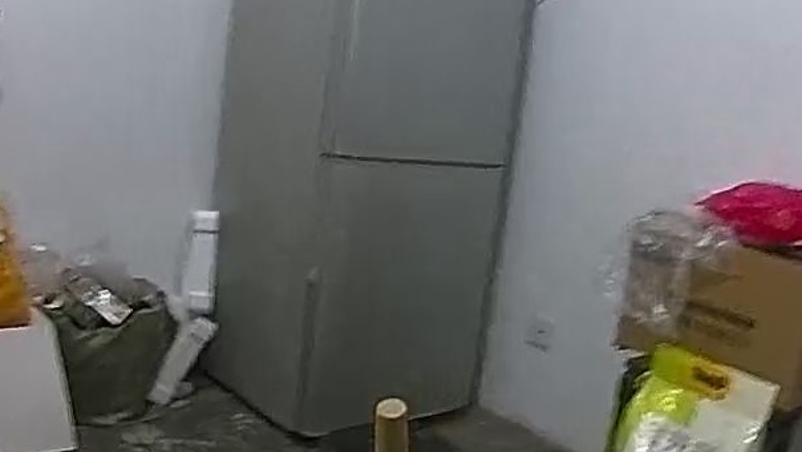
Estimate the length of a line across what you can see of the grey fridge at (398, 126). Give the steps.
Actual size ≈ 81.8 cm
Endpoints: (223, 101), (511, 143)
Size in pixels = sqrt((511 - 223)^2 + (143 - 101)^2) = 291 px
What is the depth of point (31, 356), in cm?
170.9
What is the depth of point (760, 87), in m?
1.741
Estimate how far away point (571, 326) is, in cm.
225.4
